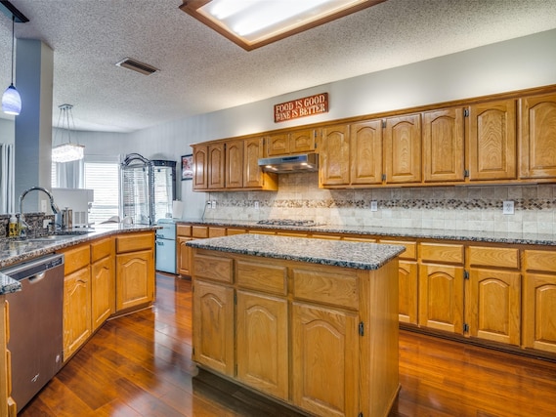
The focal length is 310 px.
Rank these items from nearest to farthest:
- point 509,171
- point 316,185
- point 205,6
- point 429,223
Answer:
point 205,6
point 509,171
point 429,223
point 316,185

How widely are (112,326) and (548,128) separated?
4257 millimetres

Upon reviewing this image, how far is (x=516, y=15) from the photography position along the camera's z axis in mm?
2640

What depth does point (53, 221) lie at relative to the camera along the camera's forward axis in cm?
289

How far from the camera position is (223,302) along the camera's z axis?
200cm

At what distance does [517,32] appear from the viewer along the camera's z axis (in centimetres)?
292

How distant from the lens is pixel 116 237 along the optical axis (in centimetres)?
307

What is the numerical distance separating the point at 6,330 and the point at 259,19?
264 cm

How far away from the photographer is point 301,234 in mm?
3593

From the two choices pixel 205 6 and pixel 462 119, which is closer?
pixel 205 6

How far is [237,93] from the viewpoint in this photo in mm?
4436

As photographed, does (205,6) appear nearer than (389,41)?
Yes

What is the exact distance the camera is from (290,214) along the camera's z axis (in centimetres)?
449

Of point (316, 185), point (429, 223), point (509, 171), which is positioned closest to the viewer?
point (509, 171)

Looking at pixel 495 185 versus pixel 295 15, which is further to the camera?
pixel 495 185

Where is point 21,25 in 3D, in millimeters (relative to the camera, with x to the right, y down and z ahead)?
(-2221, -1583, 2604)

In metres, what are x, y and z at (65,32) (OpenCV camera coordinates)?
(-1.93, -1.60, 2.75)

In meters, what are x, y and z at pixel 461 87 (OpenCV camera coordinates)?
(1.90, -1.25, 3.26)

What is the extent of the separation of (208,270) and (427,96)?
3.01m

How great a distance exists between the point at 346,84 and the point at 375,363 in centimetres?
339

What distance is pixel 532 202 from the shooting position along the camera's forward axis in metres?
2.95

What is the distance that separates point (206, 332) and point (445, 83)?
3.38 m

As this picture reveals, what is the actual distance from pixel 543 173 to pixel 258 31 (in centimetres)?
272
